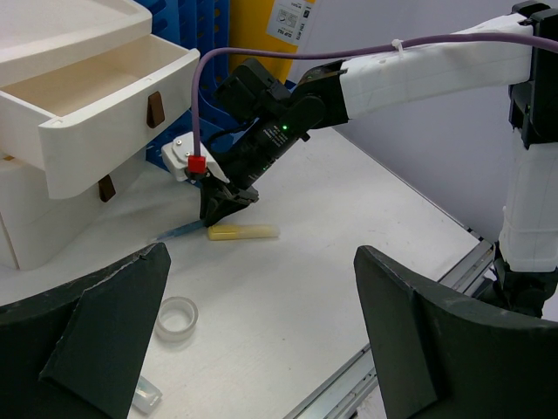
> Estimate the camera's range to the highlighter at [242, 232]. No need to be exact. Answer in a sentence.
The camera is separated from the highlighter at [242, 232] by 54 centimeters.
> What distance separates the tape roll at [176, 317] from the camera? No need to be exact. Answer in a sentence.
The depth of the tape roll at [176, 317] is 42 centimeters.
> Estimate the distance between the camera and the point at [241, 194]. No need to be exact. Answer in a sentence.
The depth of the point at [241, 194] is 46 centimeters.
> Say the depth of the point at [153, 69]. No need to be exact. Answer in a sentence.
From the viewpoint of this photo, the point at [153, 69] is 47 centimeters away.
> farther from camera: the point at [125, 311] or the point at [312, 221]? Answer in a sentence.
Between the point at [125, 311] and the point at [312, 221], the object deeper in the scene is the point at [312, 221].
